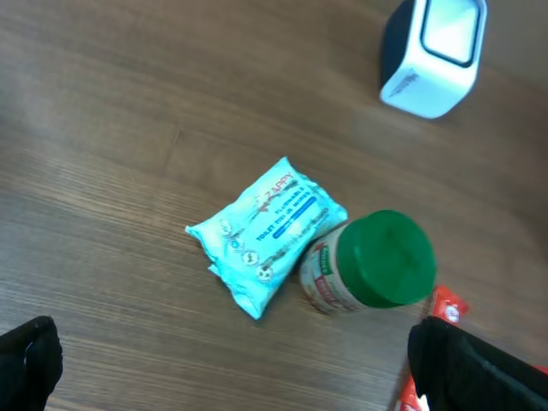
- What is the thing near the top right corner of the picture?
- It is a silver and black box-shaped object with rounded edges.
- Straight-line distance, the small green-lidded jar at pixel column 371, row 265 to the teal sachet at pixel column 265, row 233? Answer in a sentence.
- The direct distance between the small green-lidded jar at pixel column 371, row 265 and the teal sachet at pixel column 265, row 233 works out to 0.085 metres.
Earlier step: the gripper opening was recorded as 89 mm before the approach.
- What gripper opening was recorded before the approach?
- 89 mm
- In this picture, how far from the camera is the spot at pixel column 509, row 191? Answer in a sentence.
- The estimated depth of the spot at pixel column 509, row 191 from the camera is 0.471 metres.
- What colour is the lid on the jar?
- The jar's lid is green.
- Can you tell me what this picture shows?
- A wooden surface seen from above holds a light blue packet, a small jar lying on its side, a red packet and a silver and black object, with dark gripper fingers at the lower edges.
